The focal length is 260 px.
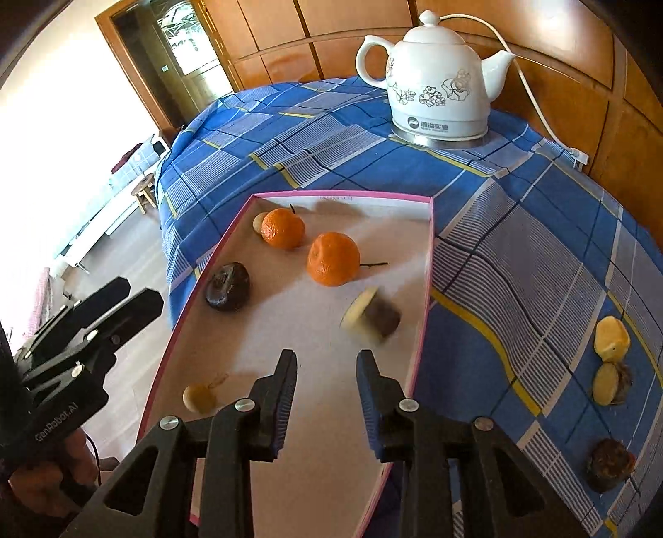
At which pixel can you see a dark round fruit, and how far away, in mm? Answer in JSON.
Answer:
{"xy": [228, 286], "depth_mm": 202}

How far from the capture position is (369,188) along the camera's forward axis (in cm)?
26.1

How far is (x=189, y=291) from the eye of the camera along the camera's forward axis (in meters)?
0.258

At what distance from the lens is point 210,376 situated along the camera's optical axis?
0.628 feet

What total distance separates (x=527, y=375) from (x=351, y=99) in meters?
0.573

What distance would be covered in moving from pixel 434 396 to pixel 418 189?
0.674 feet

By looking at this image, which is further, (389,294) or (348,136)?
(348,136)

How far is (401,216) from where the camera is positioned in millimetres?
217

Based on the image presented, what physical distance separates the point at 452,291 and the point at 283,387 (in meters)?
0.143

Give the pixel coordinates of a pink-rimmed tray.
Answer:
[426,263]

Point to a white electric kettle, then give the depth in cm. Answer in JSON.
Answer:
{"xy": [435, 83], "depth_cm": 20.4}

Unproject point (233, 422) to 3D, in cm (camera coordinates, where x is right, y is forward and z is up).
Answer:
(-2.8, 6.7, -4.1)

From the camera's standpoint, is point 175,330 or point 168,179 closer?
point 175,330

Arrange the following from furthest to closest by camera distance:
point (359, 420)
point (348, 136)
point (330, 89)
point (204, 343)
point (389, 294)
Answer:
point (330, 89) → point (348, 136) → point (204, 343) → point (389, 294) → point (359, 420)

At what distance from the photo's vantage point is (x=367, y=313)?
0.155 metres

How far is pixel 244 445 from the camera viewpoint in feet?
0.198

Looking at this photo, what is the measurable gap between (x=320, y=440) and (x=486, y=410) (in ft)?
0.361

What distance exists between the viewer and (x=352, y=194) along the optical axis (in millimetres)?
219

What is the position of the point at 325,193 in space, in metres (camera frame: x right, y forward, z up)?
(0.000, 0.229, 0.090)

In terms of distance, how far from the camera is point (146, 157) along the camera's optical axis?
1.430 meters
